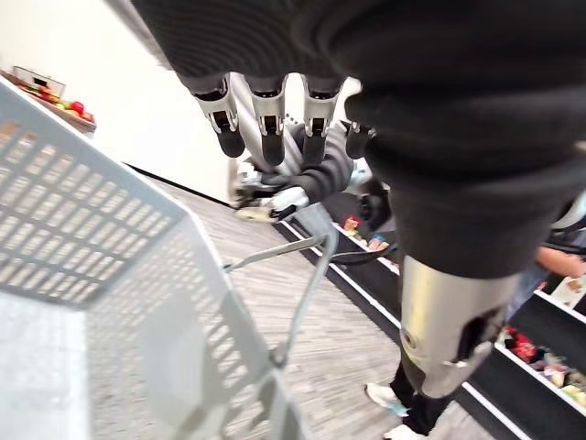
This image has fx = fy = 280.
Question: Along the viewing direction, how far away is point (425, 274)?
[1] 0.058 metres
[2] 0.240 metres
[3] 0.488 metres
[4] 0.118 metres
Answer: [4]

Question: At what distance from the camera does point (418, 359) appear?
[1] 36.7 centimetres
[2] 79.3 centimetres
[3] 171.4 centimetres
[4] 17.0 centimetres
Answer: [4]

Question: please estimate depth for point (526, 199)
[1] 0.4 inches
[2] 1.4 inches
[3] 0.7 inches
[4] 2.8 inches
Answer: [4]

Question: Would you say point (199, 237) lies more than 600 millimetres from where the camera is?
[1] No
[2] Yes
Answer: [1]

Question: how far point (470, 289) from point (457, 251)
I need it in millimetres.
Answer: 23 millimetres

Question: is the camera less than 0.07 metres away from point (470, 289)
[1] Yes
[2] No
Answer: [2]

